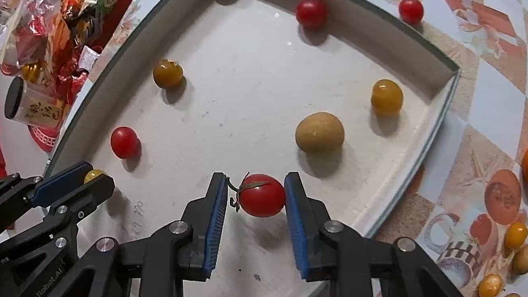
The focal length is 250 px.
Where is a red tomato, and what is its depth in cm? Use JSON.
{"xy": [261, 196], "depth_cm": 11.0}
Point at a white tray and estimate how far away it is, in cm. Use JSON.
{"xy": [256, 74], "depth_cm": 17.0}
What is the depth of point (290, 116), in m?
0.157
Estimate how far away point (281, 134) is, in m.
0.155
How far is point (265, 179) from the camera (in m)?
0.116
